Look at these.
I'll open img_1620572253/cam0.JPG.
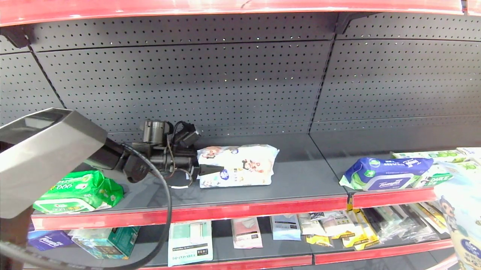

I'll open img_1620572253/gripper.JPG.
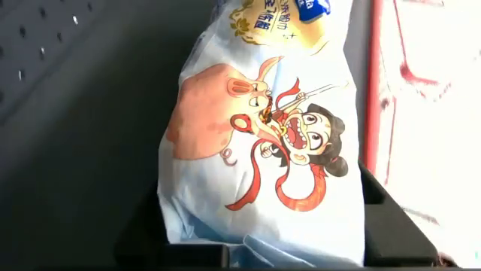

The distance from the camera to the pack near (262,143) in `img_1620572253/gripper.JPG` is 7.1 cm.
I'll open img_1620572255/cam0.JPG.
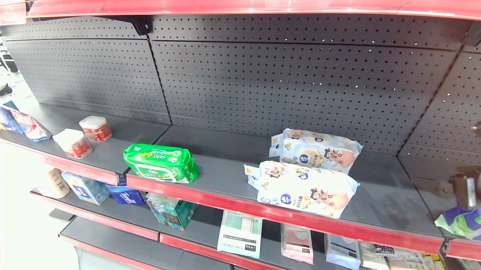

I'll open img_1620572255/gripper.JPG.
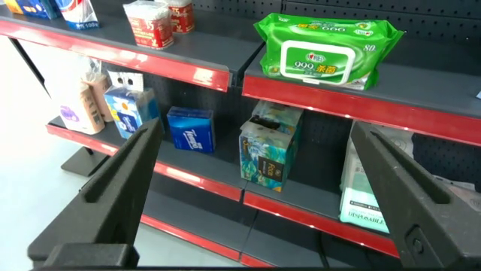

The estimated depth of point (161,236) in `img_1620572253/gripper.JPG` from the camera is 6.8 cm.
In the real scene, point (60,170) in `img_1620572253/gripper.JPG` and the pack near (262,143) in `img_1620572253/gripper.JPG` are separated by 18.9 cm, point to point.
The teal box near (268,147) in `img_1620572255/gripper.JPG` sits 63.6 cm from the camera.
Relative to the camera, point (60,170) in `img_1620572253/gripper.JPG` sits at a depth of 19.1 cm.
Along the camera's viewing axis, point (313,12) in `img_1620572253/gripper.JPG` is 9.4 cm out.
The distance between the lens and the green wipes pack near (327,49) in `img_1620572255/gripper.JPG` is 38.4 cm.
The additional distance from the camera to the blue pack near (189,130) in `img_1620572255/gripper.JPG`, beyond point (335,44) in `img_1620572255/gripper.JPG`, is 43.9 cm.
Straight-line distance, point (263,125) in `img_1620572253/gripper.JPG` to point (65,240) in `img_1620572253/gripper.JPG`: 17.1 cm.
